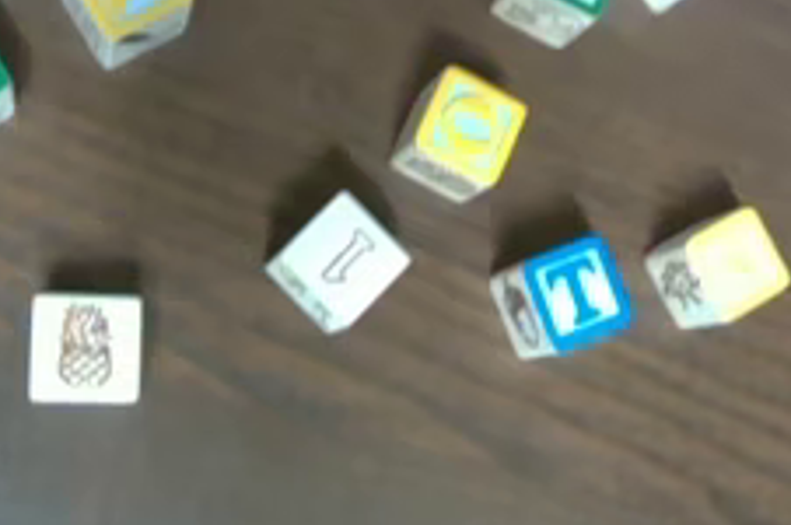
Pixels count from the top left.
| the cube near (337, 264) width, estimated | 3.4cm |
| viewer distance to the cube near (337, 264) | 34.4cm |
